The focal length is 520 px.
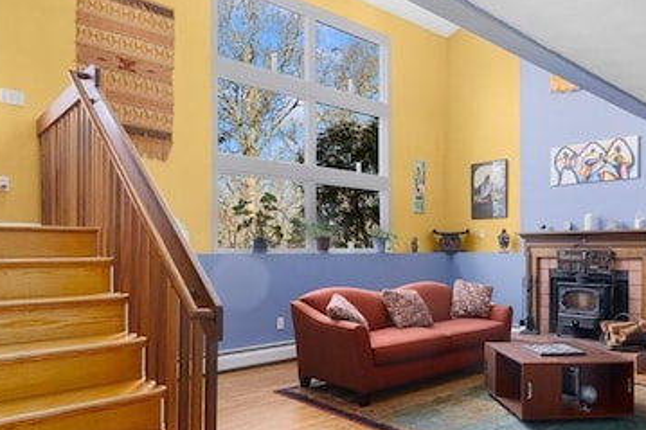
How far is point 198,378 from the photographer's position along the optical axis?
6.61 feet

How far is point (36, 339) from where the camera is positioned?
8.61 feet

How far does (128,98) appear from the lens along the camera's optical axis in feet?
16.8

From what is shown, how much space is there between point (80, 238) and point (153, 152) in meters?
2.06

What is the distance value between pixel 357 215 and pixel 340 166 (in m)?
0.66

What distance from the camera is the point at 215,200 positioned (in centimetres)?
558

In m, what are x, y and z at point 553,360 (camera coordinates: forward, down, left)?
(3.35, 1.01, -1.59)

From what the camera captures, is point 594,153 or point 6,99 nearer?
point 6,99

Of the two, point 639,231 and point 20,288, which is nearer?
point 20,288

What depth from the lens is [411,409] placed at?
12.3 ft

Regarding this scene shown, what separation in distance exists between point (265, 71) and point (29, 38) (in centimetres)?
217

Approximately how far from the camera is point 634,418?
10.8 feet

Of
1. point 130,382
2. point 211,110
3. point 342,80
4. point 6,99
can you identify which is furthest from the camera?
point 342,80

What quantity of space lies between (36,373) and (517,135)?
20.0ft

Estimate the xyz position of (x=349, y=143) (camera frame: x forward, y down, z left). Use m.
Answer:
(6.88, -0.91, -0.39)

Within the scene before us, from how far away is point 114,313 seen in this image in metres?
2.84

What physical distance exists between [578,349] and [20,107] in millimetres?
4749

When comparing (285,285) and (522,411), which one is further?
(285,285)

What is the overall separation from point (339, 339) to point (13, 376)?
7.34 feet

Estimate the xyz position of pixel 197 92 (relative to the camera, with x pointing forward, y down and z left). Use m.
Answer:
(5.56, -1.19, 1.19)

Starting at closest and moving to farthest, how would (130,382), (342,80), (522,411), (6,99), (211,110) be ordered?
(130,382) → (522,411) → (6,99) → (211,110) → (342,80)

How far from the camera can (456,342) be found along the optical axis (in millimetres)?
4522

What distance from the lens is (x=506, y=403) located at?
3671 mm
